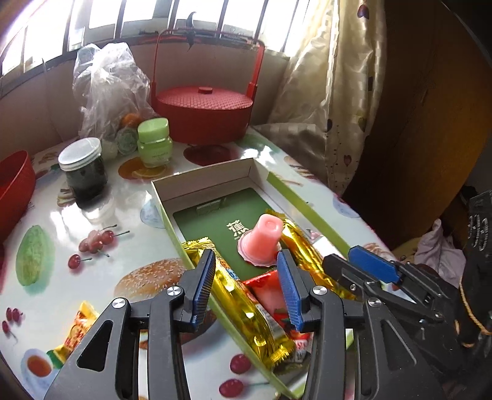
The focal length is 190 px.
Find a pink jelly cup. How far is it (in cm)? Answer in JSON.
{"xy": [264, 237], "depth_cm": 17.0}
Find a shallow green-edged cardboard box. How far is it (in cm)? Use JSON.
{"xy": [203, 181], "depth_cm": 23.7}
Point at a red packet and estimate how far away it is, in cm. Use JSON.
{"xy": [267, 292], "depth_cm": 13.8}
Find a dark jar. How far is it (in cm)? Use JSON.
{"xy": [84, 172], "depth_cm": 18.0}
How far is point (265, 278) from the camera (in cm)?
13.6
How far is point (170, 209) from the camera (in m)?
0.213
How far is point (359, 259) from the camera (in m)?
0.155
